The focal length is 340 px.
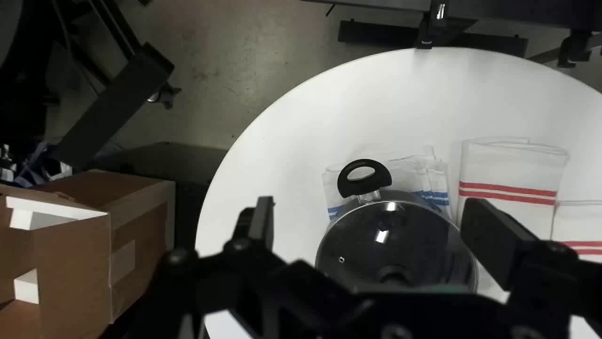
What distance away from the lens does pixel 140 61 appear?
0.32m

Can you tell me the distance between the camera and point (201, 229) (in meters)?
0.73

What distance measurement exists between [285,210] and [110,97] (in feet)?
1.32

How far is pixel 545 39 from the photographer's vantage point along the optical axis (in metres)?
1.15

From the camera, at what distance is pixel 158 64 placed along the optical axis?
31.9 cm

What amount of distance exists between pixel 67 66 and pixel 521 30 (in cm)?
184.2

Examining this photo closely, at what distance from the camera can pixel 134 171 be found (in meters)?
1.07

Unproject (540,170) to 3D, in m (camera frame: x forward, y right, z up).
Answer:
(0.571, 0.393, 0.001)

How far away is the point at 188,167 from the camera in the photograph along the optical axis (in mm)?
1163

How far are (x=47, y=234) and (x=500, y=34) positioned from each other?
138.4 cm

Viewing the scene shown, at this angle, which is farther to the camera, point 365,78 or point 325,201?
point 325,201

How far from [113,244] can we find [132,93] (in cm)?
56.1

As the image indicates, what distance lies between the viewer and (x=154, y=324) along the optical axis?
8.2cm

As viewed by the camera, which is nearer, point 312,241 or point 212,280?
point 212,280

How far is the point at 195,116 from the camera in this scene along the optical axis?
60.23 inches

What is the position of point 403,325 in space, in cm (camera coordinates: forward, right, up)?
(7.6, 2.2, -3.4)

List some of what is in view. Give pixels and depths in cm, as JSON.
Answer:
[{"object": "cardboard box", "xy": [75, 263], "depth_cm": 70.4}]

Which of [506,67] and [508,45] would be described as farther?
[508,45]
